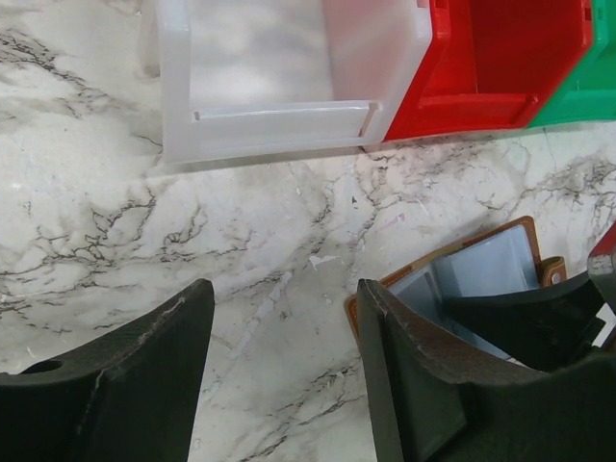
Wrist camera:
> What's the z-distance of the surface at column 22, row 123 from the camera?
about 190 mm
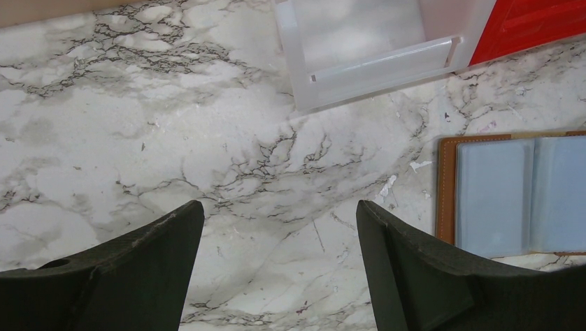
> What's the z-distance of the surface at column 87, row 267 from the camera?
about 69 mm
